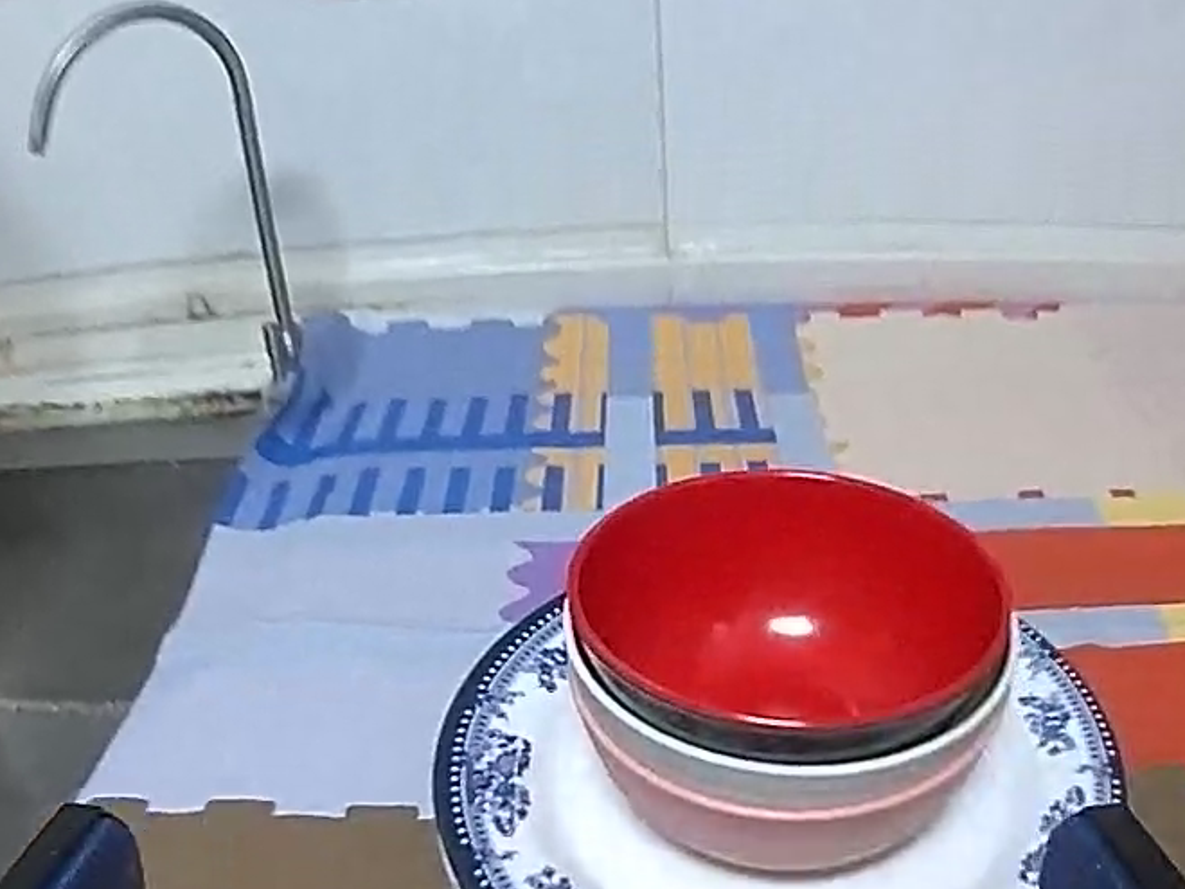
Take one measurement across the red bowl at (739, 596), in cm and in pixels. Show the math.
True span ≈ 12.2 cm
Edge pixels: (567, 601), (1009, 601)
Span in pixels = 1009 - 567 = 442 px
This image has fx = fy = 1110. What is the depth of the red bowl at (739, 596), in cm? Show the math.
Distance = focal length × true span / span in pixels = 1110 × 12.2 / 442 = 30.6 cm
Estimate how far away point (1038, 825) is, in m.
0.307
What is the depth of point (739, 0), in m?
0.588
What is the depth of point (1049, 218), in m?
0.652
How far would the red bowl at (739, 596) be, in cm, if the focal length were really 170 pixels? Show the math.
Distance = focal length × true span / span in pixels = 170 × 12.2 / 442 = 4.7 cm
